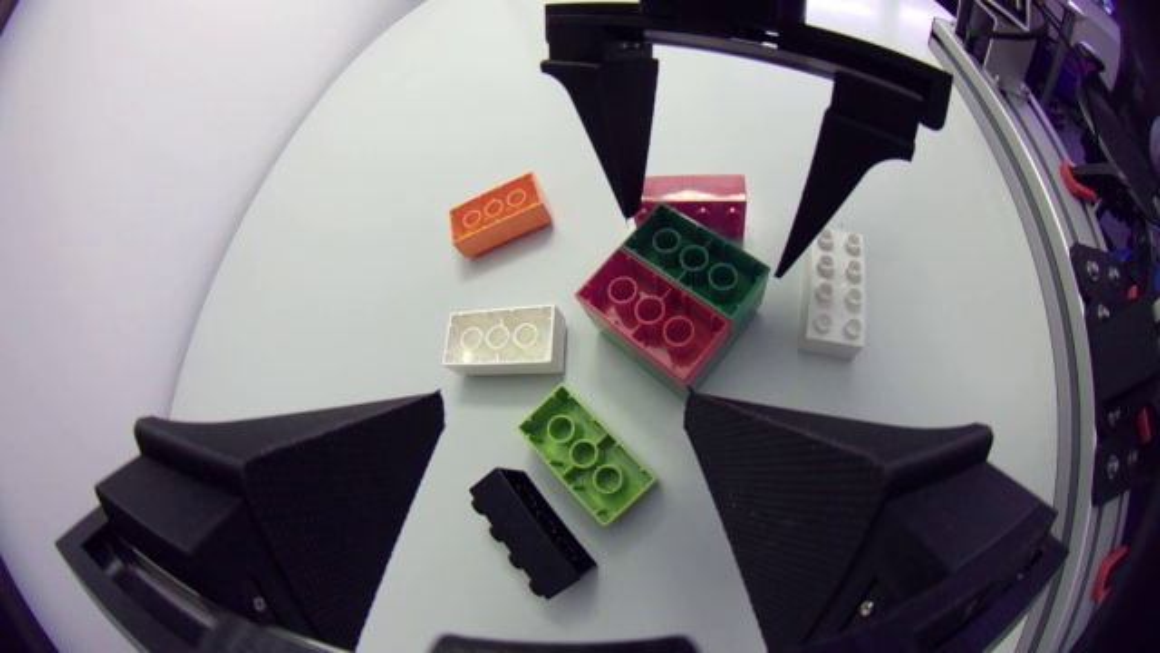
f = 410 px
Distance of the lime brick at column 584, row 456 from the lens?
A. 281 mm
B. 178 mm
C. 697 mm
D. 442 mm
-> B. 178 mm
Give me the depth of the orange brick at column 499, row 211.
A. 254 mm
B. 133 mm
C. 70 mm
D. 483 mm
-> A. 254 mm
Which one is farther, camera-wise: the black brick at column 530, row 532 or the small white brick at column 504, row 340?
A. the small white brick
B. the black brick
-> A. the small white brick
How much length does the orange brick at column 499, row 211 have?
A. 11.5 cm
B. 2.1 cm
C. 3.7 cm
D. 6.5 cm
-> D. 6.5 cm
